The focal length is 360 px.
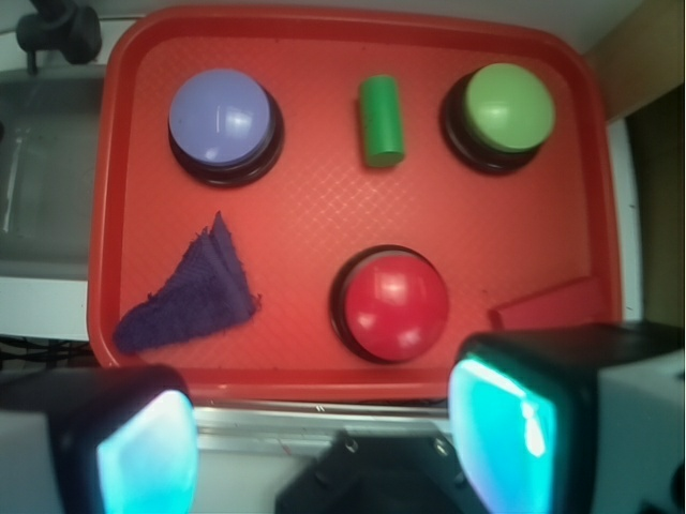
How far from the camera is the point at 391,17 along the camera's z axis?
271mm

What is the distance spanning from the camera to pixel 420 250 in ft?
0.864

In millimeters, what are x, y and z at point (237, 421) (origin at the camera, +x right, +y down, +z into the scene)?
(-60, 108, 235)

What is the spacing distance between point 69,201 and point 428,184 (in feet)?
0.910

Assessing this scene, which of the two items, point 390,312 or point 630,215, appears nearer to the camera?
point 390,312

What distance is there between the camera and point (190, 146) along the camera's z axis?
0.232 meters

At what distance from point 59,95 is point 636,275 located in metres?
0.505

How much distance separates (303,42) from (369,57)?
0.054 m

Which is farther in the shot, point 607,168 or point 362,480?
point 607,168

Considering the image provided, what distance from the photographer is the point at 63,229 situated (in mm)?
260

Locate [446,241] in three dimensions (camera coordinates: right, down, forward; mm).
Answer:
(91, -16, 266)

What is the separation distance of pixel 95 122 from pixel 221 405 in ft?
0.777

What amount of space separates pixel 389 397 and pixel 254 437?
96 millimetres

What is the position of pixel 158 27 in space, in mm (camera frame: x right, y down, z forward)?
(-130, -182, 259)

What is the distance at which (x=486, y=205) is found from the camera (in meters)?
0.272

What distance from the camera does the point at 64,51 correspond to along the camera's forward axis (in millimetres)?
248

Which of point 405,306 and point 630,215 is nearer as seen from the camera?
point 405,306

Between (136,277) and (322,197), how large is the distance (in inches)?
5.72

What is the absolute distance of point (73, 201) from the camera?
262mm

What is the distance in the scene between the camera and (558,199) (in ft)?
0.914

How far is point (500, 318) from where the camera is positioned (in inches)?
10.09
